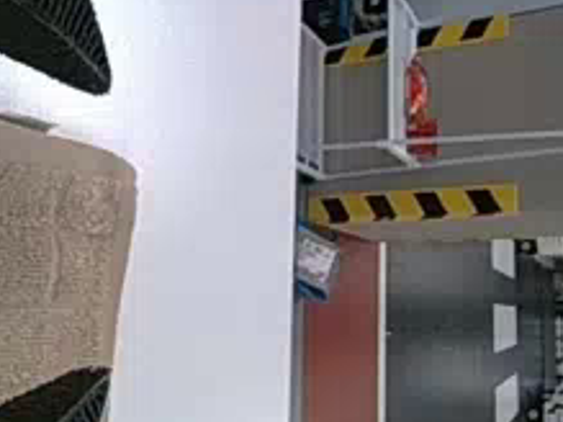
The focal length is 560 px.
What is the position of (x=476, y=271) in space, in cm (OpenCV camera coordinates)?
(194.5, 60.2, 536.9)

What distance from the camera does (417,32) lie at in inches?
82.20

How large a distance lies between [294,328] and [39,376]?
6.654 ft

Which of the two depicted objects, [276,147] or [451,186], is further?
[451,186]

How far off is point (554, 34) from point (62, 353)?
2000 millimetres

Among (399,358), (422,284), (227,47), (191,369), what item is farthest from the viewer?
(422,284)

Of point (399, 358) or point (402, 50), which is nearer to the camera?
point (402, 50)

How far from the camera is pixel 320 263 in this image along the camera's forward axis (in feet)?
6.603

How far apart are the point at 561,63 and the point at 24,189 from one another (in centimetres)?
194.9

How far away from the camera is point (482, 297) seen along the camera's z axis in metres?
5.464

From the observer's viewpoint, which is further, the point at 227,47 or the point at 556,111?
the point at 556,111

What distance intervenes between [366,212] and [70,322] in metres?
1.909

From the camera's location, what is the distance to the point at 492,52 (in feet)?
6.337

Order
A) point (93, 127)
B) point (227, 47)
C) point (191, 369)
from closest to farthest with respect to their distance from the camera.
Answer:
1. point (93, 127)
2. point (191, 369)
3. point (227, 47)

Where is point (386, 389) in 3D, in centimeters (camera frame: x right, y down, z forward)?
(59.9, 101.2, 307.5)

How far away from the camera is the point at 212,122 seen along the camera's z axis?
1.151 feet

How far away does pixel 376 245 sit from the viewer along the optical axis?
9.798 ft

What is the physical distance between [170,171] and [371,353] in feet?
8.983

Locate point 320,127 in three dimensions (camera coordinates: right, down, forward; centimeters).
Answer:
(15.5, -32.3, 217.1)

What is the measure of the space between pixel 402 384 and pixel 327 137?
181.2cm

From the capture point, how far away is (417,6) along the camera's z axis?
6.910ft

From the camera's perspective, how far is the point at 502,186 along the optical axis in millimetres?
1830

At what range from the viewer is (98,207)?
0.836 feet
